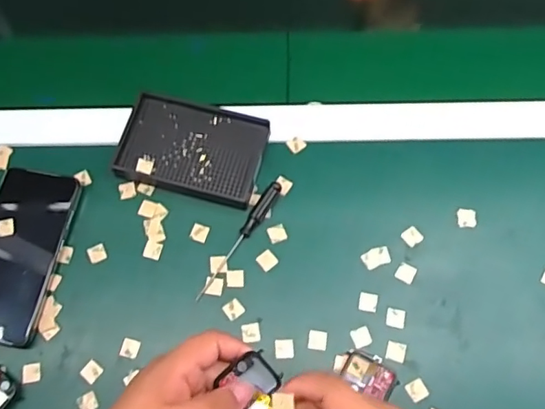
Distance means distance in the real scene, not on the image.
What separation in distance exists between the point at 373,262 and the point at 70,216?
0.948ft

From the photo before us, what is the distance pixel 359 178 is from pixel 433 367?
185mm

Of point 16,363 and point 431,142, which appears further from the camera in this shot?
point 431,142

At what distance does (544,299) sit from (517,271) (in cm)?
3.2

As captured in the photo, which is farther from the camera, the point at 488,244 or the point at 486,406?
the point at 488,244

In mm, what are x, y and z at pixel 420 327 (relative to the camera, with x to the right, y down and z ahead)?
(131, 108, 480)

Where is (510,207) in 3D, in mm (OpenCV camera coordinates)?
(225, 3, 519)

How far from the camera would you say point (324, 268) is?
0.50 meters

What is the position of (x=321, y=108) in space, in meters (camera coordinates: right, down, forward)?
(0.050, -0.100, 0.563)

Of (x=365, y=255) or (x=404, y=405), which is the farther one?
(x=365, y=255)

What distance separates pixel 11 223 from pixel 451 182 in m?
0.42

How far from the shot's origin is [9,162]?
1.737 ft

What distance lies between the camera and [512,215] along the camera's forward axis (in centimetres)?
51.6

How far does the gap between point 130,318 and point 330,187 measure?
226 mm

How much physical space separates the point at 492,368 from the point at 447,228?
5.05 inches

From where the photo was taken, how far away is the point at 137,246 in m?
0.50

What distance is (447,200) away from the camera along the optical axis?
523 millimetres

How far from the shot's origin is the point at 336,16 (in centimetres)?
164.8

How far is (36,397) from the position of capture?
45.4cm

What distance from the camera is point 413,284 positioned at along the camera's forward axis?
494 mm

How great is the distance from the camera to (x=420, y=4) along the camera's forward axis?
161.7 centimetres
